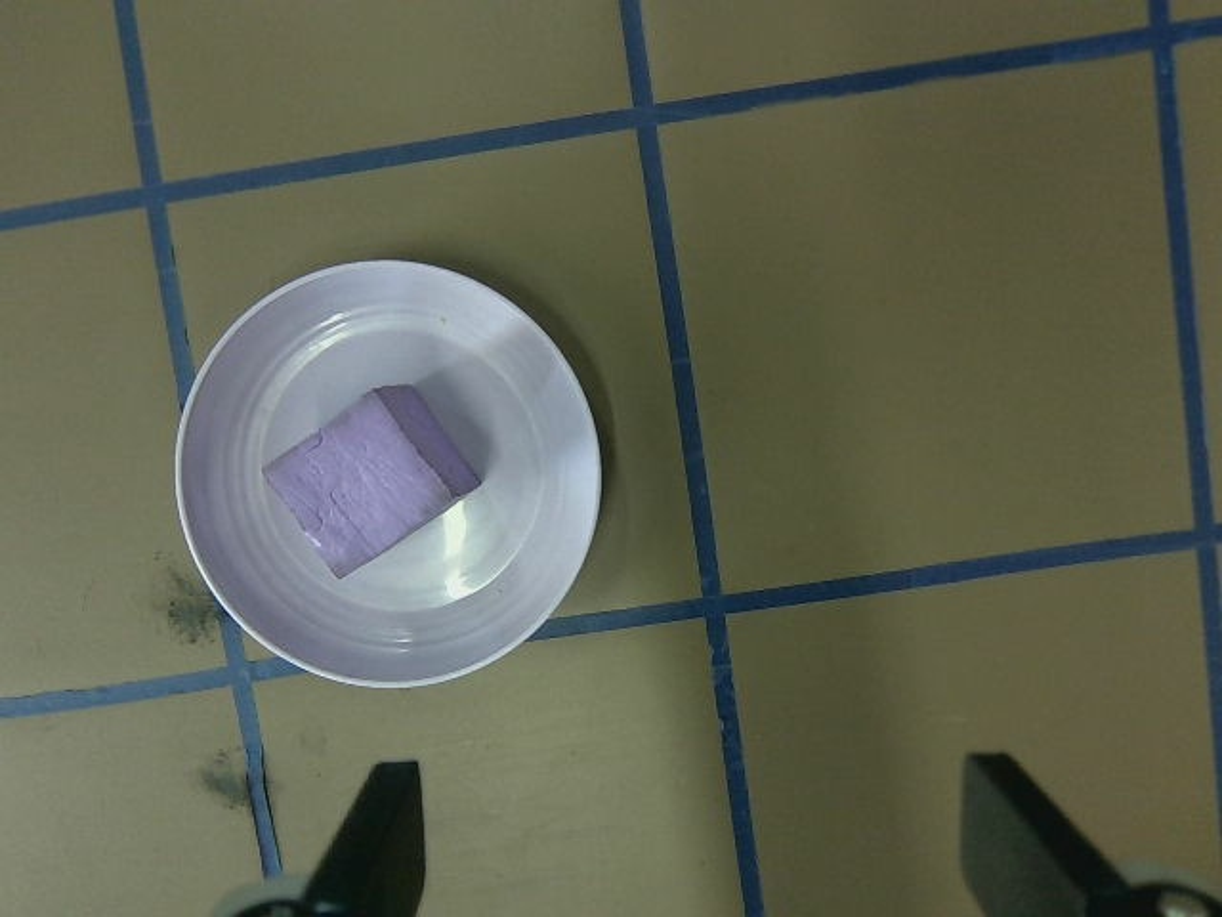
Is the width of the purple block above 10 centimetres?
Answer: No.
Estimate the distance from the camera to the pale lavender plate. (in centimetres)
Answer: Roughly 42.3 centimetres.
